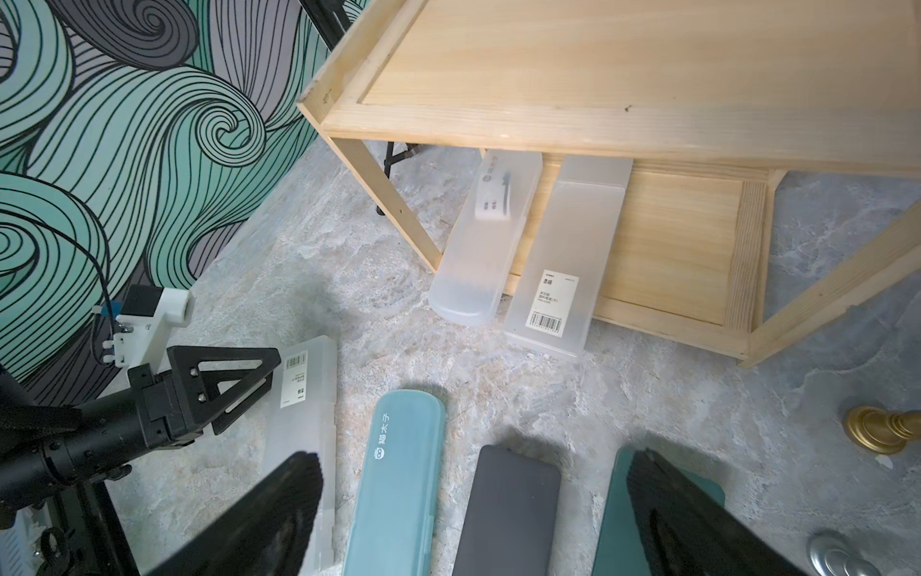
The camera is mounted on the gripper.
<question>The teal-blue case at [398, 490] - up or down from the gripper's centerline in the wrist image?</question>
<answer>Move the hand down.</answer>
<question>I'm aiming for the shelved frosted case at [548, 318]: left or right from here?</question>
<answer>Right, no doubt.</answer>
<question>How far ahead of the fingertips, along the gripper's axis, is the teal-blue case at [398, 490]?</question>
<answer>About 11.8 cm.</answer>
<question>fingertips to the shelved frosted case at [548, 318], forward component along the gripper's pointing direction only?</question>
<answer>Approximately 17.4 cm.</answer>
<question>For alignment with the teal-blue case at [398, 490], is a rightward move of the end effector required?</question>
<answer>no</answer>
